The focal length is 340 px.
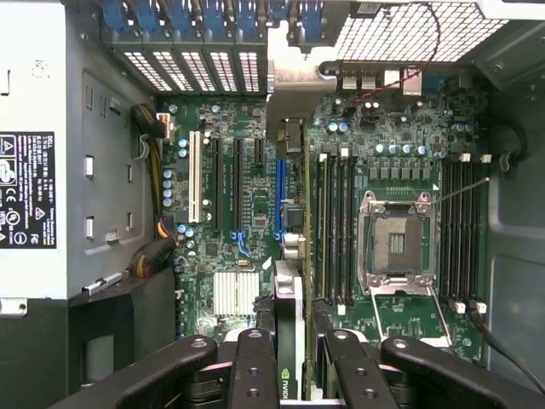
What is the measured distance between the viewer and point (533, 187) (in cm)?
28.0

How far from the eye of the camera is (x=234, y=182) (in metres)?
0.327

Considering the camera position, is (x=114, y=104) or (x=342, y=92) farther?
(x=342, y=92)

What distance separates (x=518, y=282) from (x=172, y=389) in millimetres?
317

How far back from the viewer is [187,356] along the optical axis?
92 mm

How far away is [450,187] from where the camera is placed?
328mm

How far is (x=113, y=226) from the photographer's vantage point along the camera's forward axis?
0.244 meters

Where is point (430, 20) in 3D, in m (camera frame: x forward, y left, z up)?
(0.222, -0.106, 0.126)

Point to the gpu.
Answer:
(288, 299)

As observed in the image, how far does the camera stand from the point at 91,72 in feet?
0.686

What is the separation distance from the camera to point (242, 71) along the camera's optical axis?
26.6cm

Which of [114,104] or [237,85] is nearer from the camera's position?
[114,104]

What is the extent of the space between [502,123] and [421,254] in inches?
5.67

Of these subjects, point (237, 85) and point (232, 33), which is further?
point (237, 85)

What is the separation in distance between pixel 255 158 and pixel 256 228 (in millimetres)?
69

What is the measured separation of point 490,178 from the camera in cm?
32.9

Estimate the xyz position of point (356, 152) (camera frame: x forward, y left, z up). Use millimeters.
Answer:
(323, -82, 55)

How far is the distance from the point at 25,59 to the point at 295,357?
20.8 cm
